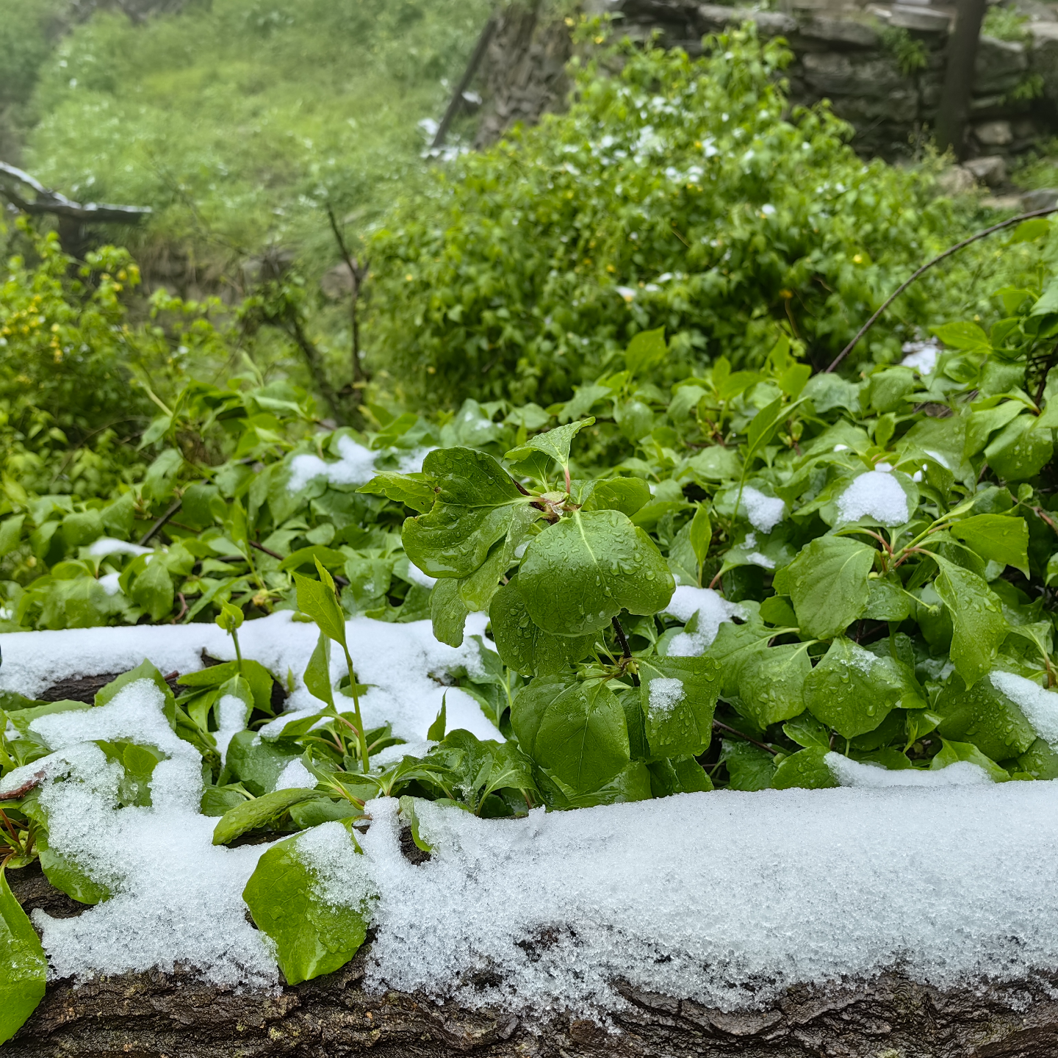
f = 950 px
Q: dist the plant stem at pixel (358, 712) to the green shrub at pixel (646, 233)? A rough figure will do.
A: The distance separating the plant stem at pixel (358, 712) and the green shrub at pixel (646, 233) is roughly 1597 mm.
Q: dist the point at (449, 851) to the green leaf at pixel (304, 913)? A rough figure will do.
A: The distance separating the point at (449, 851) and the green leaf at pixel (304, 913) is roughly 81 mm.
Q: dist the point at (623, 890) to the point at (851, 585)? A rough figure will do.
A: The distance separating the point at (623, 890) and the point at (851, 585) is roughly 206 mm.
